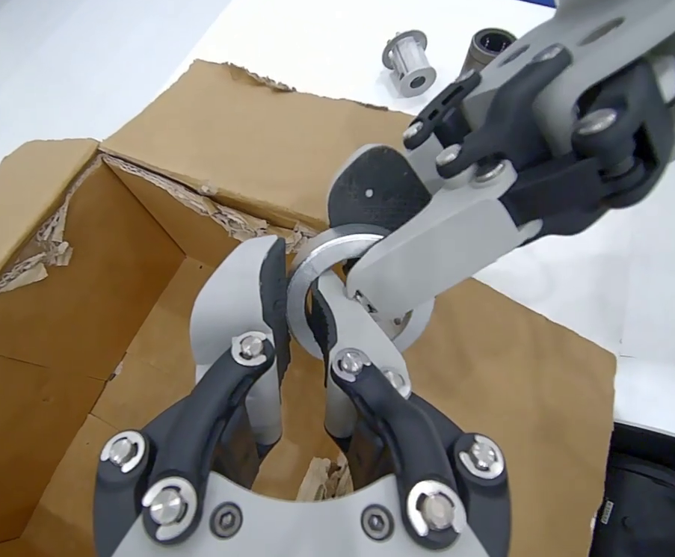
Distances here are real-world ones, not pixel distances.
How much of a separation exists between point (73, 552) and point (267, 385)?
326 millimetres

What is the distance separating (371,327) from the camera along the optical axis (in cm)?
10.6

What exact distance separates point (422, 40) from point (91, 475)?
23.17 inches

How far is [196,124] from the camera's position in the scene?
24.1 cm

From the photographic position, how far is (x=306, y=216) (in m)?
0.205

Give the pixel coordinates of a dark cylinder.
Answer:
[492, 45]

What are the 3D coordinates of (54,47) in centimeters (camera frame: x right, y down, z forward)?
(-137.8, -113.8, 152.3)

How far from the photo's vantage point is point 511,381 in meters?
0.178

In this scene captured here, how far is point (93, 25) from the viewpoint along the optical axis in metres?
1.583

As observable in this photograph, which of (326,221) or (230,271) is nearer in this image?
(230,271)

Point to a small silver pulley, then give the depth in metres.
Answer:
(408,61), 0.426 metres

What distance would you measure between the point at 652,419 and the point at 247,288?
2.930 ft

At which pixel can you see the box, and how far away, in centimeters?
(19,332), 21.2 centimeters

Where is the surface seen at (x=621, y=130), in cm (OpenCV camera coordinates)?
(6.1, -3.2, 7.9)

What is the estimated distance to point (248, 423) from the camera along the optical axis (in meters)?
0.090

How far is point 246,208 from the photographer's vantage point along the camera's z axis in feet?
0.714

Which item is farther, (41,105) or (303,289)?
(41,105)

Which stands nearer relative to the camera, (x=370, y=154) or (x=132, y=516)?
(x=132, y=516)

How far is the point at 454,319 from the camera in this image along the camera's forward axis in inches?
7.12

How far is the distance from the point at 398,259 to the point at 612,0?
92 mm

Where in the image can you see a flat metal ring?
[312,259]
